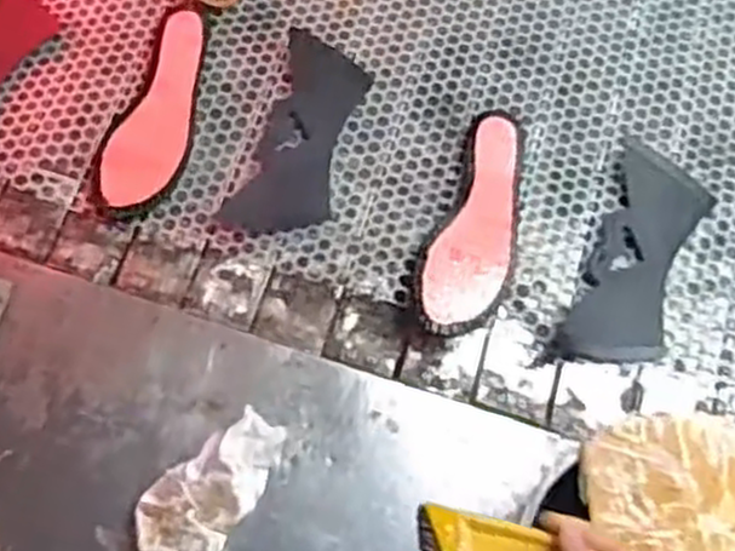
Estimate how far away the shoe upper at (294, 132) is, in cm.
86.4
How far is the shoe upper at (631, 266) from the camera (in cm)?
81.0
